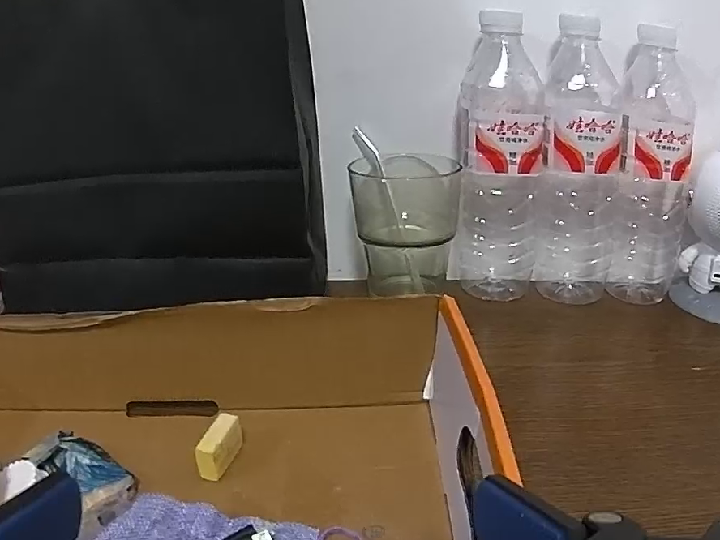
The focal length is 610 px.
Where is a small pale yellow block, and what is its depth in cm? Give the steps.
Position in the image: (220, 441)
Opposite edges: (199, 475), (238, 417)
Span in pixels = sqrt((238 - 199)^2 + (475 - 417)^2) = 70 px
Physical span: about 3.6 cm
Distance = focal length * physical span / span in pixels = 610 * 3.6 / 70 = 31.4 cm
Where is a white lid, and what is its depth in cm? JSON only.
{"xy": [495, 20], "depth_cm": 37.0}
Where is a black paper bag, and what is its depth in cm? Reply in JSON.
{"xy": [139, 71], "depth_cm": 36.6}
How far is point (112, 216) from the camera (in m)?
0.417
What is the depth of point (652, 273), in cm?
42.2
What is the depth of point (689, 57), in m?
0.371
